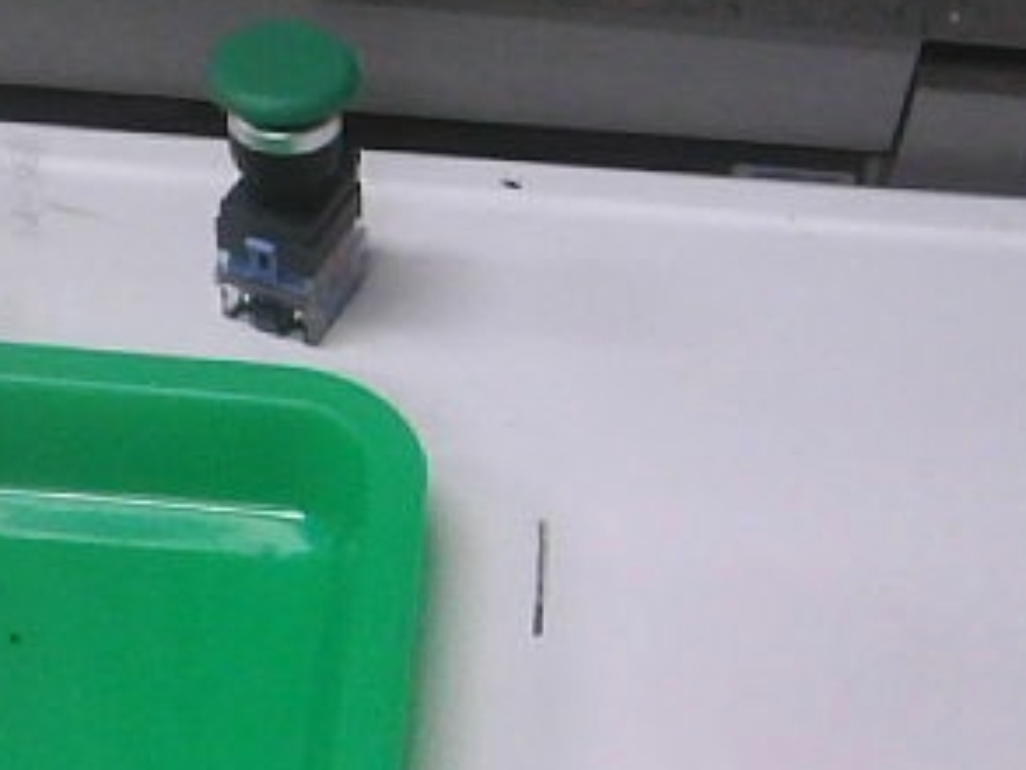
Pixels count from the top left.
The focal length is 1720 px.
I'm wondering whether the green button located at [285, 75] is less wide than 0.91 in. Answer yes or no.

No

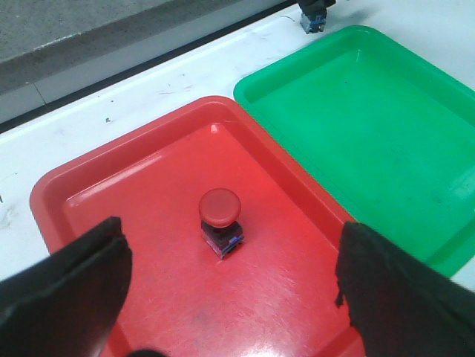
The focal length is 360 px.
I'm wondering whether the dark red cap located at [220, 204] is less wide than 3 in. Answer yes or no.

Yes

